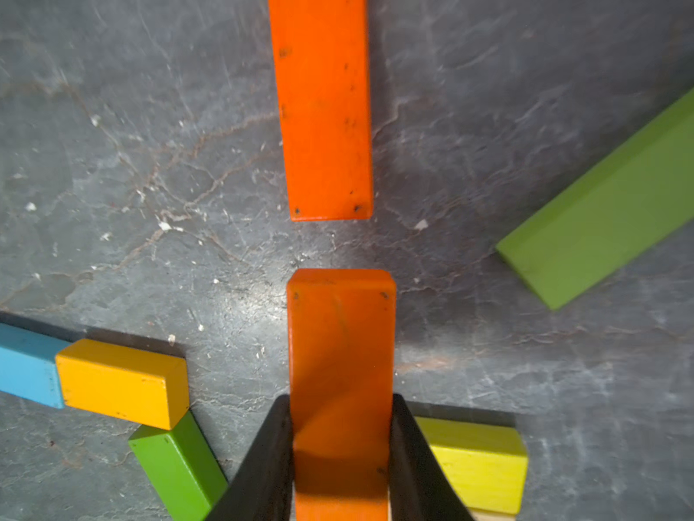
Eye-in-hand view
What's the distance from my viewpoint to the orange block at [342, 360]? 3 inches
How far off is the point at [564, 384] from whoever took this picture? 5 inches
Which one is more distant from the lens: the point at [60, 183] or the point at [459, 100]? the point at [60, 183]
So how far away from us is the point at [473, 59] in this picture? 4 inches
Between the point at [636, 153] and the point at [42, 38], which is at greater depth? the point at [42, 38]
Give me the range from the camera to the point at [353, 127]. 4 inches
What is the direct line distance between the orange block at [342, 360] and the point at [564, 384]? 4 inches
